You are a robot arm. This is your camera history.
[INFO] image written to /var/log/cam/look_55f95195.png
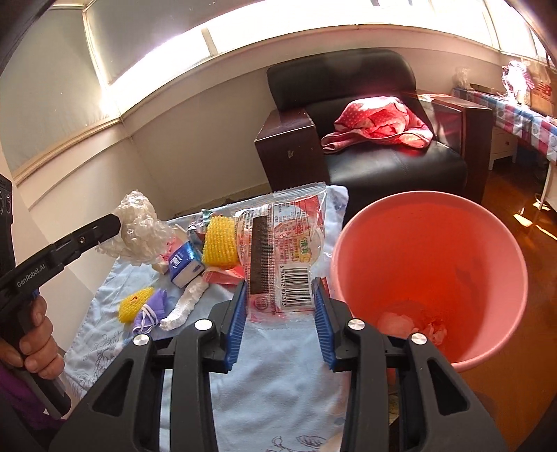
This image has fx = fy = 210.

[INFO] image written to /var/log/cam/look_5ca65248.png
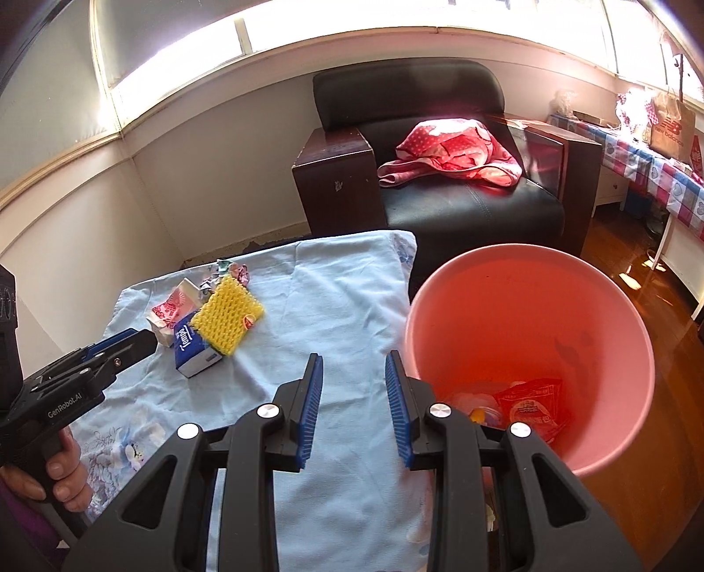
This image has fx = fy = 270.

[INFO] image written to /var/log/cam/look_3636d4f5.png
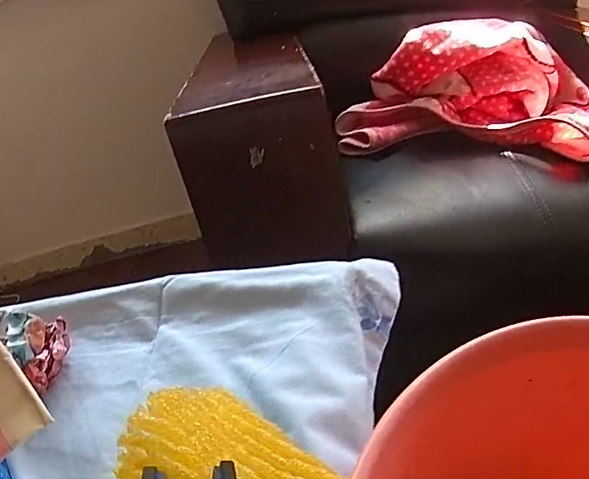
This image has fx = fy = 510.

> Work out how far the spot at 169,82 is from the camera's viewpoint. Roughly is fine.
1212 mm
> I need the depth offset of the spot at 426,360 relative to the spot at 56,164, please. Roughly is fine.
-581 mm
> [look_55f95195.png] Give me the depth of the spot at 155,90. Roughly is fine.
931 mm
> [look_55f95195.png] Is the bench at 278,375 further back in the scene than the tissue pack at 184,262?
no
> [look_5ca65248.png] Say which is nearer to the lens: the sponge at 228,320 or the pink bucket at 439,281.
the pink bucket
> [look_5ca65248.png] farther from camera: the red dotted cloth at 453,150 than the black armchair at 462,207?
yes
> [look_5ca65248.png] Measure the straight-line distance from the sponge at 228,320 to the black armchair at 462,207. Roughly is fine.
616 mm
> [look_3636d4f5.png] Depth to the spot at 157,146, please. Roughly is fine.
1302 mm
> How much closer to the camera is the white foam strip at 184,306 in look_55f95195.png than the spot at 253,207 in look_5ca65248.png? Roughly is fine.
1031 mm
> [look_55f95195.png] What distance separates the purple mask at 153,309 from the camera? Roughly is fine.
251 mm
